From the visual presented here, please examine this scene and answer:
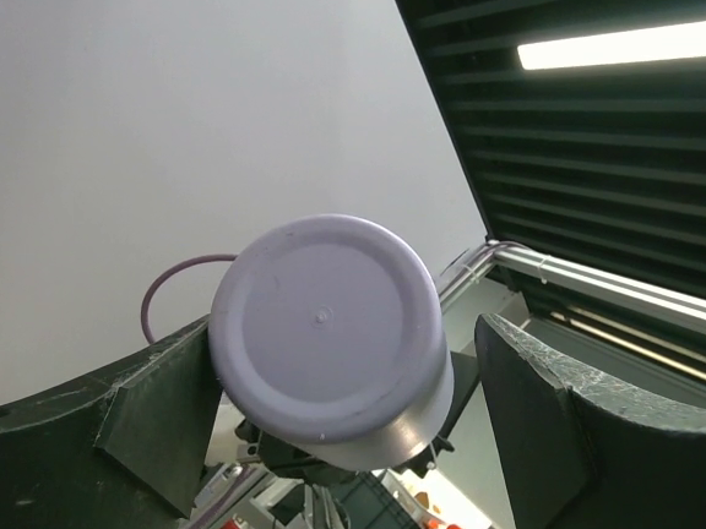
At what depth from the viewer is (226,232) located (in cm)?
67.7

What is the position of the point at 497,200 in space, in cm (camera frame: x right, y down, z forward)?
(95.4, -42.5, 314.3)

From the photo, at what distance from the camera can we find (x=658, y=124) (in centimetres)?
197.1

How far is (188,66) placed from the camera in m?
0.601

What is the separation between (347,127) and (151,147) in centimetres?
27.7

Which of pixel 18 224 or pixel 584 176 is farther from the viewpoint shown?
pixel 584 176

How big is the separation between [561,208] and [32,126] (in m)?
2.681

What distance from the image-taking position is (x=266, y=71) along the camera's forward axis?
648 mm

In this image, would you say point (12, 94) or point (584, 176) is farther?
point (584, 176)

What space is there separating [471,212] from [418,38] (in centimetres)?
223.1

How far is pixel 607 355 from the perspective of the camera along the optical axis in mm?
3016

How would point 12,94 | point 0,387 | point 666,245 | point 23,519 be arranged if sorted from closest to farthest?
point 23,519, point 12,94, point 0,387, point 666,245

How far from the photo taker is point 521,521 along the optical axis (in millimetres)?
107

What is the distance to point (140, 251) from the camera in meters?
0.630

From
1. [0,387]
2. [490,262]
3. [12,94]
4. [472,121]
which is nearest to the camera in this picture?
[12,94]

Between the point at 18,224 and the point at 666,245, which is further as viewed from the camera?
the point at 666,245

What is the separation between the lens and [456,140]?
304.8 cm

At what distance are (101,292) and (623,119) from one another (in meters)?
2.228

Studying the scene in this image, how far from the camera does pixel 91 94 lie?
0.562 m

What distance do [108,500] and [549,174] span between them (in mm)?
2910

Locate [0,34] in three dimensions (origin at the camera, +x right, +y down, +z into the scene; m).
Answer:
(-0.367, -0.240, 0.514)

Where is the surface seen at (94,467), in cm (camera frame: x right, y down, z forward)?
(-4.3, 3.4, 8.1)

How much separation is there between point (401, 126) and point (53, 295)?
21.44 inches
